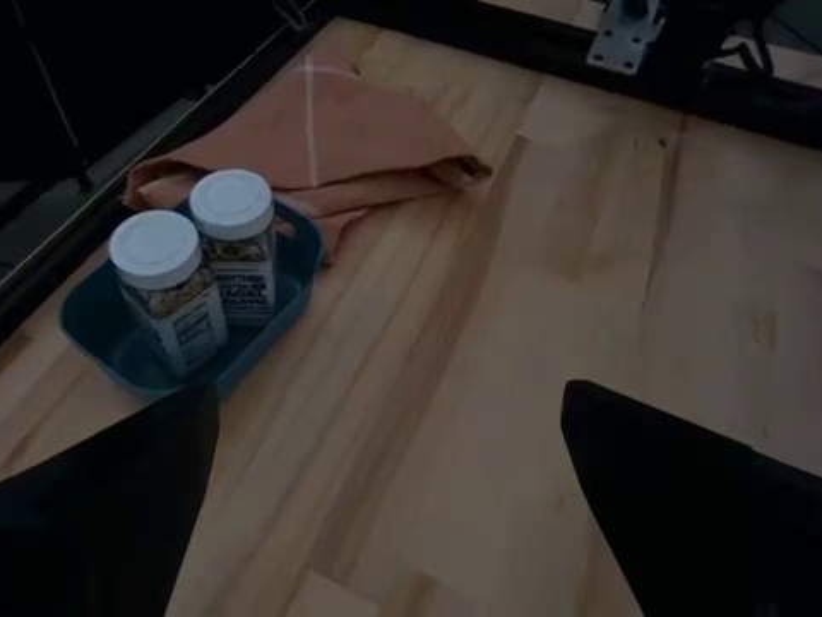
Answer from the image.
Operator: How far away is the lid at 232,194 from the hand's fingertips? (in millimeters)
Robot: ~228 mm
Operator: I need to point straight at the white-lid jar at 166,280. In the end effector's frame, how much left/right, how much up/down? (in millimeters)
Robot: 101 mm to the left / 25 mm down
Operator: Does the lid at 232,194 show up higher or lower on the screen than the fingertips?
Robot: higher
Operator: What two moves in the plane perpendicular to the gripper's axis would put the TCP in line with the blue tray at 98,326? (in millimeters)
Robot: 165 mm to the left / 70 mm down
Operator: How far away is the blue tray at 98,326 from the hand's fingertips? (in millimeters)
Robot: ~288 mm
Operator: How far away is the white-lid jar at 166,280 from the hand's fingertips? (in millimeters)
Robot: ~202 mm
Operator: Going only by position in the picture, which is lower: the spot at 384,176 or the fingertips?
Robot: the fingertips
